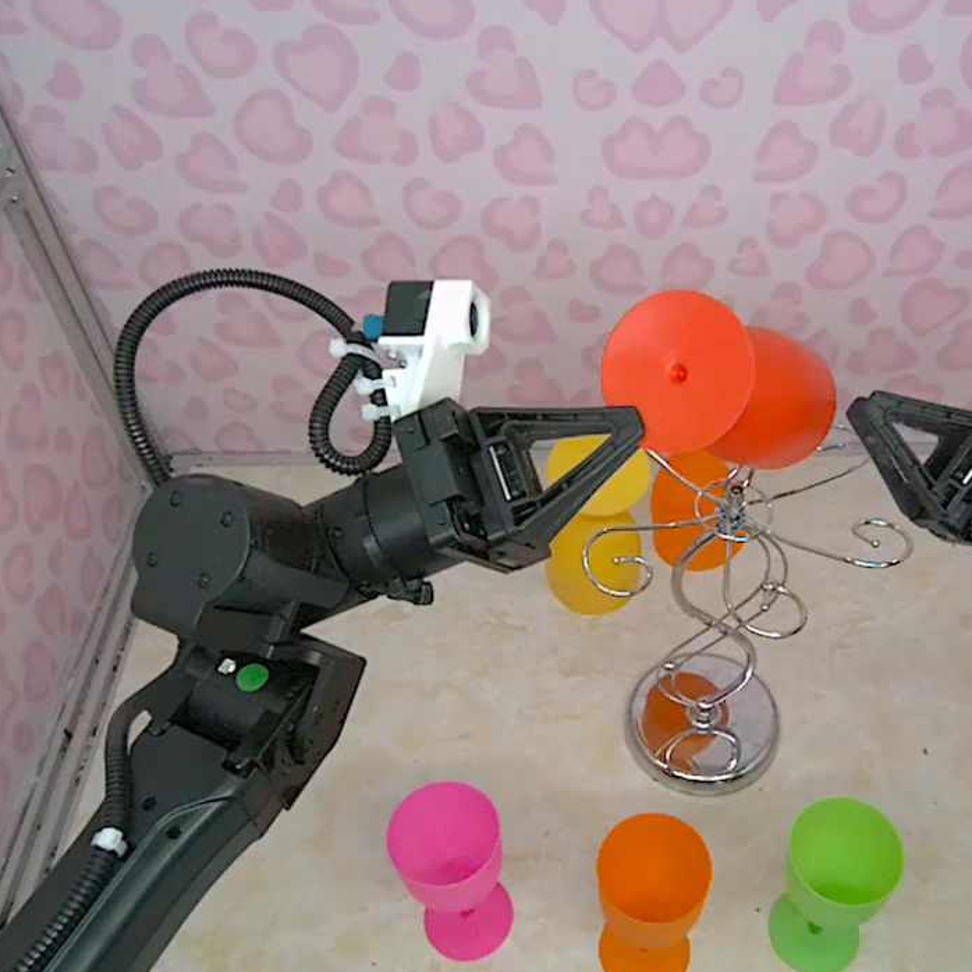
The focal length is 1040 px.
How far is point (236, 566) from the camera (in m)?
0.424
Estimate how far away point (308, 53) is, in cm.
90.8
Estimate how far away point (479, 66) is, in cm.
92.2
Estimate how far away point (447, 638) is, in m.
1.074
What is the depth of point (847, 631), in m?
1.073
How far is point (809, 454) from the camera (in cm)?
62.0
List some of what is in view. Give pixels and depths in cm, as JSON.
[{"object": "green wine glass", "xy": [847, 864], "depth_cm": 80.7}, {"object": "pink wine glass", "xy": [444, 840], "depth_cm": 79.2}]
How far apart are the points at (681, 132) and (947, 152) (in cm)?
25.2
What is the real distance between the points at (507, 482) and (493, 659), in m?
0.583
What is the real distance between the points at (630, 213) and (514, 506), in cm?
63.7
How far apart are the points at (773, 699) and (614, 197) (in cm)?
51.3
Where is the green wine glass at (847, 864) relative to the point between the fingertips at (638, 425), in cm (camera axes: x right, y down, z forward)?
17.5, 30.4, 31.5
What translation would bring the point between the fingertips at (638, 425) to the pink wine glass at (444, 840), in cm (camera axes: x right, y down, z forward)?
-13.5, 28.2, 30.0
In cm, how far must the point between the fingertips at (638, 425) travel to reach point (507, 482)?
6.7
